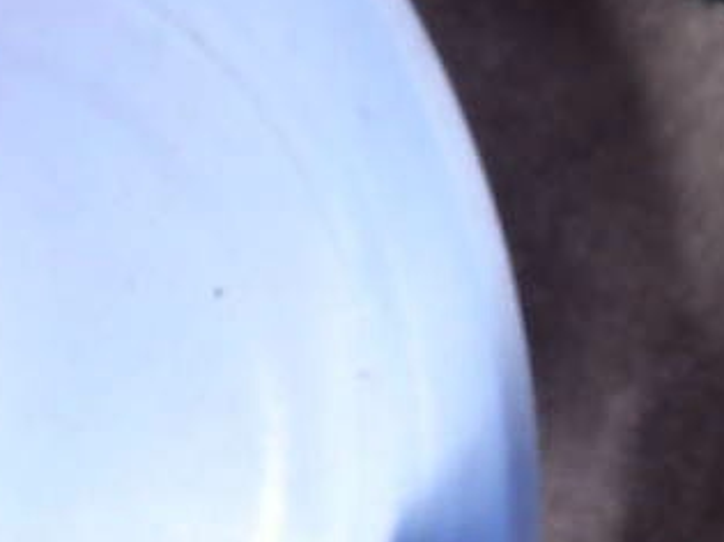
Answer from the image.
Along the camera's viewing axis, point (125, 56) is 14.6 centimeters out.
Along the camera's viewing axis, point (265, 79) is 13.7 centimeters out.
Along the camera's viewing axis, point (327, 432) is 13.3 centimeters out.
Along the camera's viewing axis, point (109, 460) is 14.9 centimeters out.
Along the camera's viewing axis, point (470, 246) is 12.5 centimeters out.
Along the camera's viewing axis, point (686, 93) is 11.8 centimeters out.
